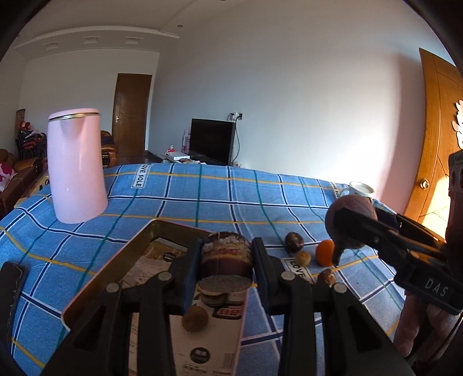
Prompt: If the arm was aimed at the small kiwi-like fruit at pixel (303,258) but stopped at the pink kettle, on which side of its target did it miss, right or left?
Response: left

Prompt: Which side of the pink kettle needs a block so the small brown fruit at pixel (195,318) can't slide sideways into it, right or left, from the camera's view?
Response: right

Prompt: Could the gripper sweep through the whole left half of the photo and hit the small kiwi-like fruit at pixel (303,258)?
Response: no

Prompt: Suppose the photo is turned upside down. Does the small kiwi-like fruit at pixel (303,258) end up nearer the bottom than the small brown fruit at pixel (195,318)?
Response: yes

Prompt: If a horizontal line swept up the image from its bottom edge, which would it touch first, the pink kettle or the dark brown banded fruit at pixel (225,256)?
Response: the dark brown banded fruit

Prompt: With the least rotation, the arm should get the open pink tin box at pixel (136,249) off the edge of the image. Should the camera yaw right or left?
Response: right

